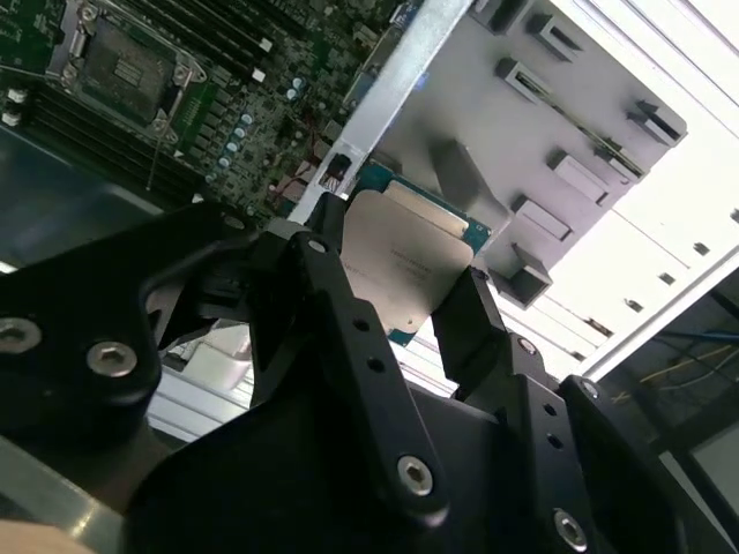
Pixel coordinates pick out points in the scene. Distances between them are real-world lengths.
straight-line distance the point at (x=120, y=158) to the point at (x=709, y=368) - 182.5 centimeters.
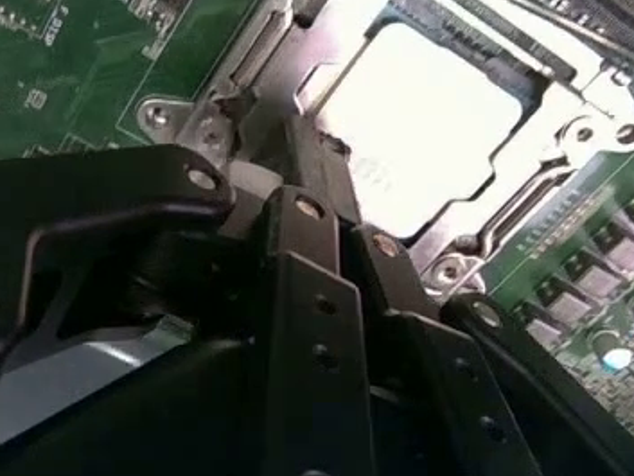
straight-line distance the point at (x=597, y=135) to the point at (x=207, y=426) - 12.7 centimeters.
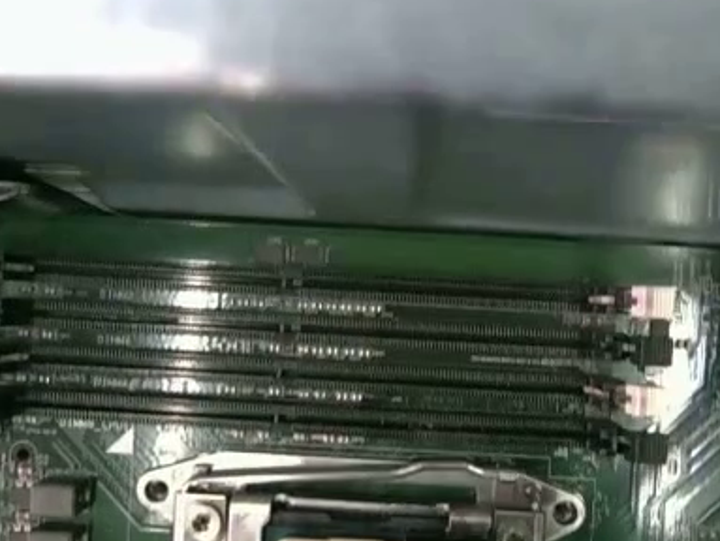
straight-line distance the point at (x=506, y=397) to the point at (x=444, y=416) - 1.5 centimeters.
